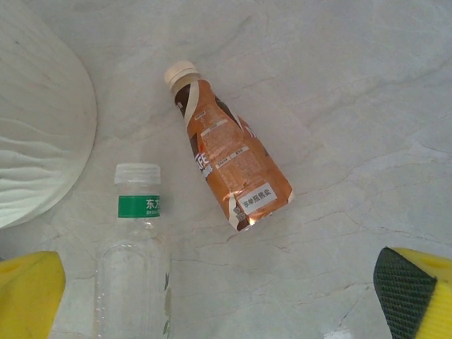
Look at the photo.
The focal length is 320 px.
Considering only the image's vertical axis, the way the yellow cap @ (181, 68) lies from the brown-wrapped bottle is up.
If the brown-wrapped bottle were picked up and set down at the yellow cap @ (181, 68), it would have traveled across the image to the left.
